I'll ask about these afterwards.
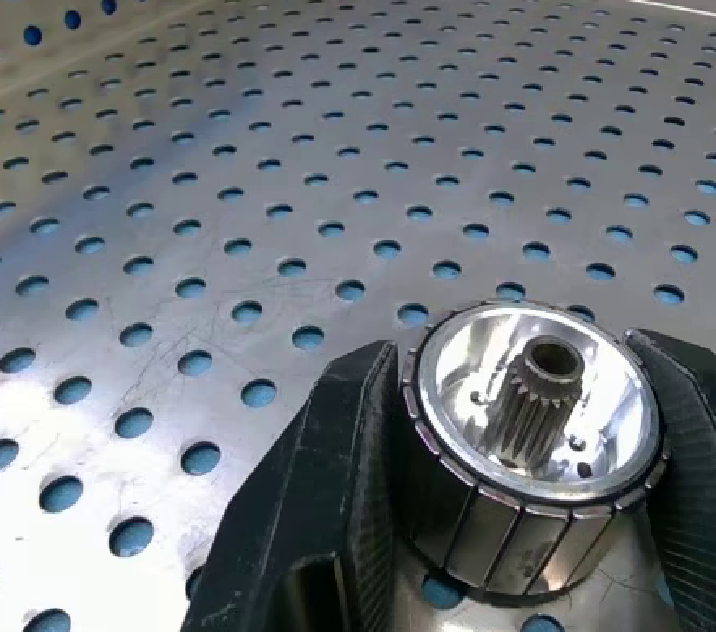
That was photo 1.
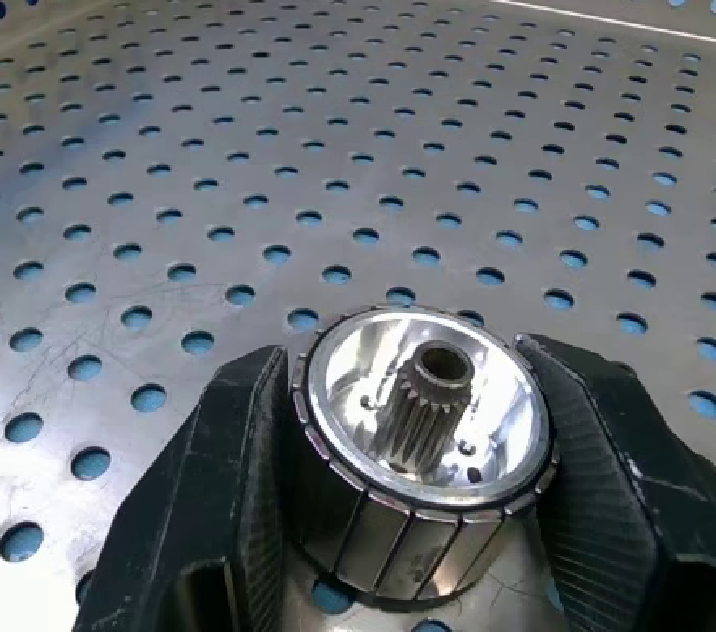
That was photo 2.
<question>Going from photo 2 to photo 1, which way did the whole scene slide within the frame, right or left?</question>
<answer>right</answer>
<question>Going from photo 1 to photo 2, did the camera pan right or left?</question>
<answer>right</answer>
